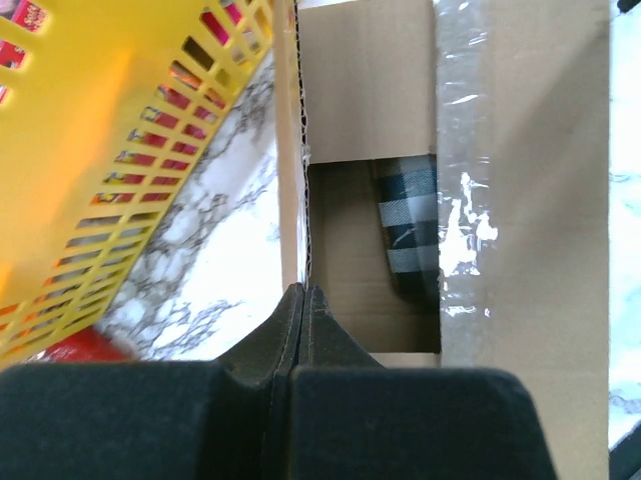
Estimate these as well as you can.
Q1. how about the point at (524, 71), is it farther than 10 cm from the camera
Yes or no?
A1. yes

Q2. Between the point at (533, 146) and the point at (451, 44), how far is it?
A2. 6.3 cm

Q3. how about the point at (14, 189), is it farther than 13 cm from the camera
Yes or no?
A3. yes

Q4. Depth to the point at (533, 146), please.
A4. 18.6 cm

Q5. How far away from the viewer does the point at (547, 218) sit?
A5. 18.6 cm

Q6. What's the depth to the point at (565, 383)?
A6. 18.8 cm

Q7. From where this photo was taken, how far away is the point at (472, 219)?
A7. 19.2 cm

